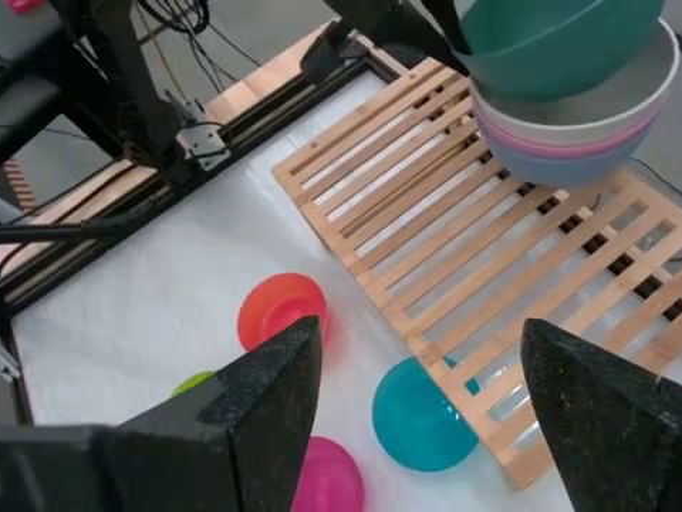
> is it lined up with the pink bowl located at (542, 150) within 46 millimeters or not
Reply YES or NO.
NO
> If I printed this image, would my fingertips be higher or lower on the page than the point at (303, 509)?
higher
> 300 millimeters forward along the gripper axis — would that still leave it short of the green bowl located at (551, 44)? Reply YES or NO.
NO
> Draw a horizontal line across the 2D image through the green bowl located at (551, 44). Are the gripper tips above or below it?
below
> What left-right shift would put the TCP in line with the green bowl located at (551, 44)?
right: 91 millimeters
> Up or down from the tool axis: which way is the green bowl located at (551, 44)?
up
